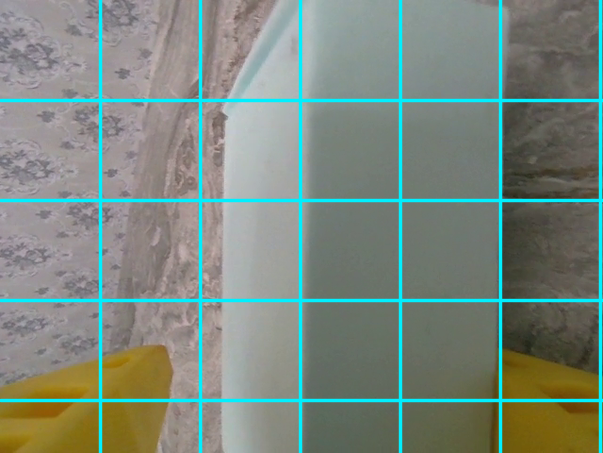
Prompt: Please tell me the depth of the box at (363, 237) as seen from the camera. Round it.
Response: About 6 cm.

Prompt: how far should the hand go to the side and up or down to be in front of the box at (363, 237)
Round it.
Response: Just 1 cm to the right and 4 cm up.

